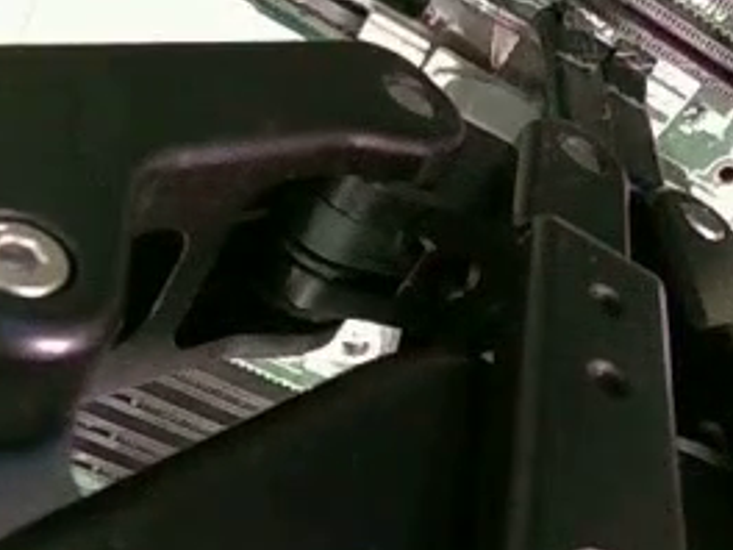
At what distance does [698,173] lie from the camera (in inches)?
6.49

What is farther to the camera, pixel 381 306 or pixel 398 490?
pixel 381 306

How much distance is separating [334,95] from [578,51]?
0.149ft

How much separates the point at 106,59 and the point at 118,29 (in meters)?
0.052

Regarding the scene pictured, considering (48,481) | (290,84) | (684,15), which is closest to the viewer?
(48,481)

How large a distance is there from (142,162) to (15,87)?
1.2cm

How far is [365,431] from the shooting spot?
0.083 meters

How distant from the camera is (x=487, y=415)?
8.8cm

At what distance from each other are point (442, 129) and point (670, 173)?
0.185 ft

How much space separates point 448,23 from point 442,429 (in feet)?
0.262

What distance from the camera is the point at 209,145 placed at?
3.88 inches

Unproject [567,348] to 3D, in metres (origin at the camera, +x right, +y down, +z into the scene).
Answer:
(0.017, 0.006, 0.090)

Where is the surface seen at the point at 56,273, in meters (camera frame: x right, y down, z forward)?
(-0.021, 0.000, 0.079)

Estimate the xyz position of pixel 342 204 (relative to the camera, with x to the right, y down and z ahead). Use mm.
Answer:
(-2, -7, 114)

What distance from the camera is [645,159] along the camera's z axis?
0.455 ft

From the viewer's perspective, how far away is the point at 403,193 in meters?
0.116

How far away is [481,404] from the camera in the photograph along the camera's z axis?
9.1 centimetres

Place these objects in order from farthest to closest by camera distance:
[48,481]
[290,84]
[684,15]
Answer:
[684,15] → [290,84] → [48,481]

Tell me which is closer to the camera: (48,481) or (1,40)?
(48,481)

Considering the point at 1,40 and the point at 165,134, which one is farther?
the point at 1,40

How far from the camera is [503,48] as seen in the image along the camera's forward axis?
6.03 inches

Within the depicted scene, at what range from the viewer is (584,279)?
100 mm
